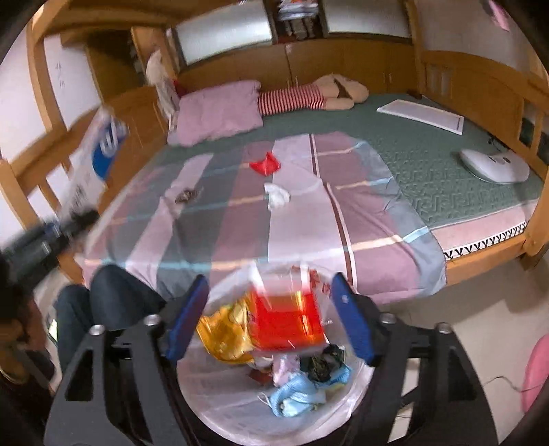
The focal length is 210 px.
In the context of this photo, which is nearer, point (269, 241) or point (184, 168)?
point (269, 241)

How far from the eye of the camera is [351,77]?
4.051 ft

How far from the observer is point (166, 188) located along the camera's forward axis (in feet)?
2.410

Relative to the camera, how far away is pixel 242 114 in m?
1.032

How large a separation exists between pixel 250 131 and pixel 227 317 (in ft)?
3.038

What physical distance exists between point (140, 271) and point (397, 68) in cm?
199.6

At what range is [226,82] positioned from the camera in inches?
52.10

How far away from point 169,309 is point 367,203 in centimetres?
45.2

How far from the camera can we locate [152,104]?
100.7cm

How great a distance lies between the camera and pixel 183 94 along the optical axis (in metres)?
1.293

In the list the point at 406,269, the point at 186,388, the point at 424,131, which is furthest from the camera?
the point at 424,131

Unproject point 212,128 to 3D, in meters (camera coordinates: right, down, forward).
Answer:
(-0.318, -0.501, 1.016)

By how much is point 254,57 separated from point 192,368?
1.713 meters

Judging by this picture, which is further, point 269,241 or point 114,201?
point 114,201

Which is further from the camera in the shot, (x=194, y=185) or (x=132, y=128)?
(x=132, y=128)

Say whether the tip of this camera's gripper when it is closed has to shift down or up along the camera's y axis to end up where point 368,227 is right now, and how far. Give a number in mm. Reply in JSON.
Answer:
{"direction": "up", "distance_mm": 27}

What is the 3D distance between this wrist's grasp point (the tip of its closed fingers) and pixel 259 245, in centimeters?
30.6

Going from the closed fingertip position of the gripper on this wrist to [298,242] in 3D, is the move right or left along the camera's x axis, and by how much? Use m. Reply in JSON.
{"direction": "right", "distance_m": 0.052}

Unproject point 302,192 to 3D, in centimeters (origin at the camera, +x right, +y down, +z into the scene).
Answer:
(7.8, -7.5, 53.0)

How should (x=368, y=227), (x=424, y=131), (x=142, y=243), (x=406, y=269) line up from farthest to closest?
(x=424, y=131)
(x=142, y=243)
(x=368, y=227)
(x=406, y=269)

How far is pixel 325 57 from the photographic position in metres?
1.157

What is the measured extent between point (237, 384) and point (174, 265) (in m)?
0.289

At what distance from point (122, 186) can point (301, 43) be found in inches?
58.02

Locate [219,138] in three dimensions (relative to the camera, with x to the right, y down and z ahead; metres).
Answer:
(-0.277, -0.447, 1.031)

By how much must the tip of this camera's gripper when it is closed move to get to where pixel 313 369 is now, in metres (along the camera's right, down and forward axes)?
(0.059, 0.178, 0.121)

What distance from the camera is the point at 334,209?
1.507 ft

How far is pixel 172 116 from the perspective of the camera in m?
1.180
